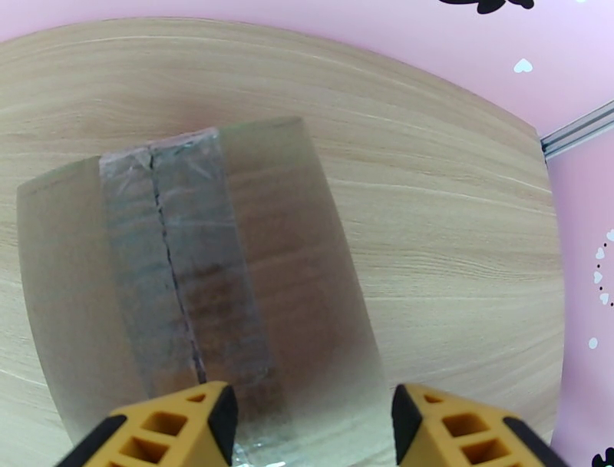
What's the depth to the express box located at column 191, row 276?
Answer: about 10.3 cm
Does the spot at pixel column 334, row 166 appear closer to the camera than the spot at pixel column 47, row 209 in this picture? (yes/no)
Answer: no
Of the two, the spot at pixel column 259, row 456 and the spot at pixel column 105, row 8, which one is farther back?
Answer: the spot at pixel column 105, row 8
